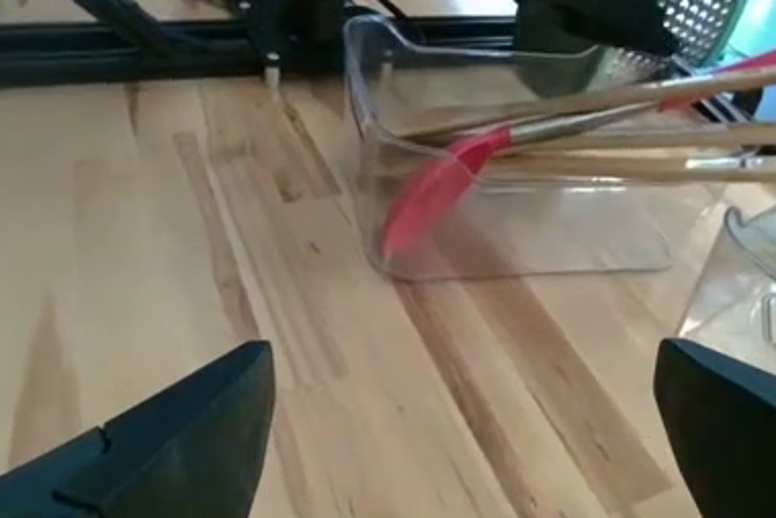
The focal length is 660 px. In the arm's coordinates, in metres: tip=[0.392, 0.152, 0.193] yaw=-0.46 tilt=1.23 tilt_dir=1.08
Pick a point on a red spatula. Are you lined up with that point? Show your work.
Red spatula: at (428, 193)
Spot straight below the gripper: below the image
Offset right in the image ≈ 0.013 m
Offset up in the image ≈ 0.251 m
Image right, in the arm's axes = (cos(yaw), sin(yaw)) = (cos(-0.46), sin(-0.46)) = (0.896, -0.444)
Image up, in the arm's axes = (-sin(yaw), cos(yaw)) = (0.444, 0.896)
Move = offset right * image right + offset up * image up = 0.013 * (0.896, -0.444) + 0.251 * (0.444, 0.896) = (0.123, 0.219) m
Target = tip + move = (0.392, 0.152) + (0.123, 0.219) = (0.515, 0.371) m
Length of the move = sqrt(0.123^2 + 0.219^2) = 0.251 m
Lined up (within 0.02 m)? 0.251 >= 0.02, so no
